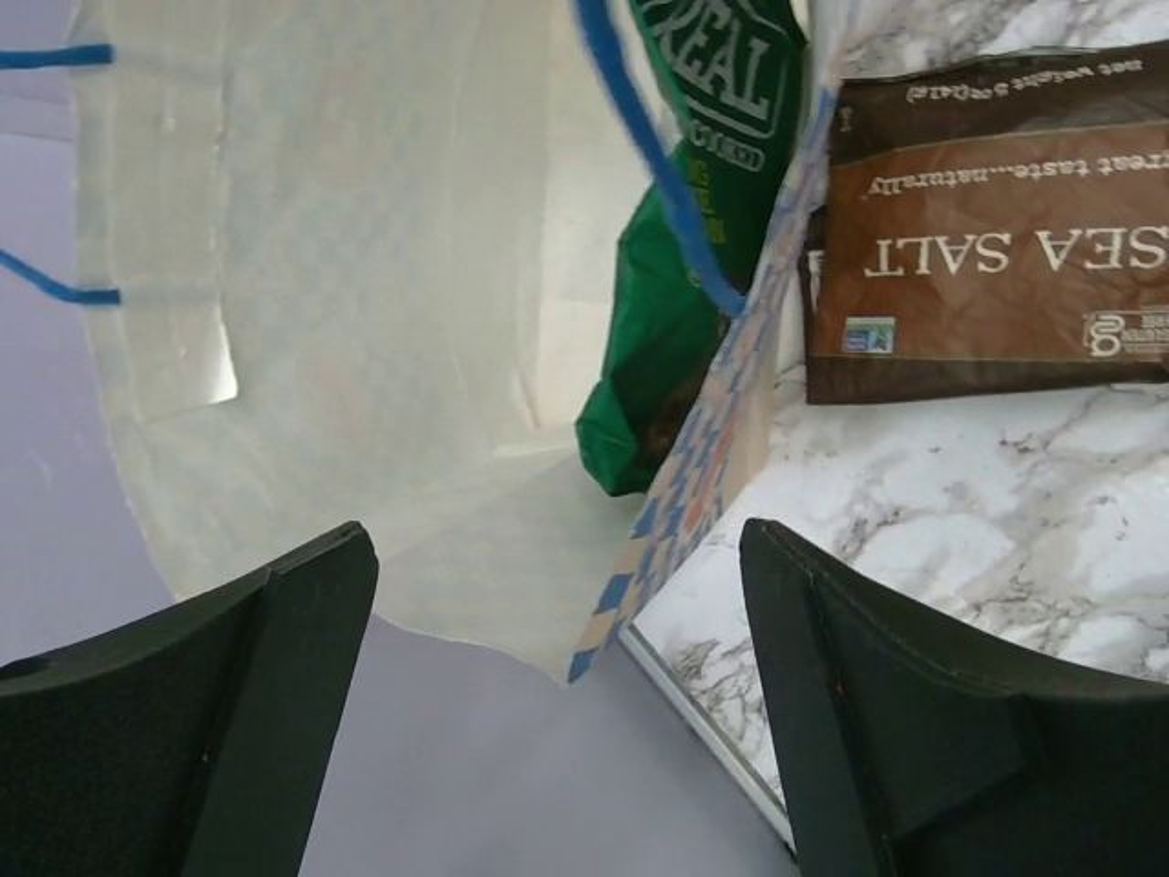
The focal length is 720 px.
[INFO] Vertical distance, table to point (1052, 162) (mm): 43
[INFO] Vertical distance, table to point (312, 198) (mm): 161
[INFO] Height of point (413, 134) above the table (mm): 105
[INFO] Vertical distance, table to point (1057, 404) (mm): 0
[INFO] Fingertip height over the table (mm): 301
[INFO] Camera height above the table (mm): 427
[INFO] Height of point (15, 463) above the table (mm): 260
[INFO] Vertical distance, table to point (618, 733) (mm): 51
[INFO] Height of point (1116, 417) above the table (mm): 0
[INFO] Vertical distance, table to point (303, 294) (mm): 172
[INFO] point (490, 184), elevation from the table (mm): 58
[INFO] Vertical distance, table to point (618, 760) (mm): 66
